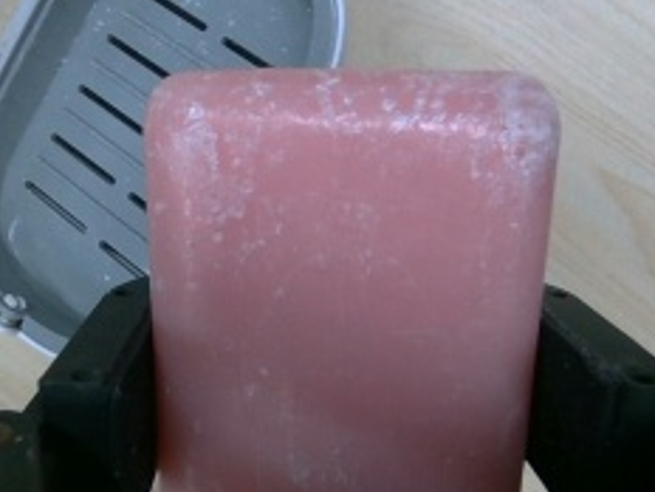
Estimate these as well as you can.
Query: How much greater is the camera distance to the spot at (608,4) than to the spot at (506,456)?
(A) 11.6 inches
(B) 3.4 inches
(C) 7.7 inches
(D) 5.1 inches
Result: (D) 5.1 inches
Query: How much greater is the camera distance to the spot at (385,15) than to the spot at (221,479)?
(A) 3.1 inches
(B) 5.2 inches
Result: (B) 5.2 inches
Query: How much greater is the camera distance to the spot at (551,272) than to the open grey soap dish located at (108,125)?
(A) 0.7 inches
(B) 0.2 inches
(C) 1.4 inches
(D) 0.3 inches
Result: (C) 1.4 inches
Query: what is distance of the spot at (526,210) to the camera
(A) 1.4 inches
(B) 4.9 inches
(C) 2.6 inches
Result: (C) 2.6 inches
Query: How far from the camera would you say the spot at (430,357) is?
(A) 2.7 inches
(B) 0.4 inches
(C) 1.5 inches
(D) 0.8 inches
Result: (A) 2.7 inches
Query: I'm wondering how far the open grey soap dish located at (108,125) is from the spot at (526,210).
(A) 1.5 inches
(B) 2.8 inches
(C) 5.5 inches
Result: (C) 5.5 inches
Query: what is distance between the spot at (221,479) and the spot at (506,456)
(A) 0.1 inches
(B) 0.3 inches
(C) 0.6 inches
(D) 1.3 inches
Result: (D) 1.3 inches
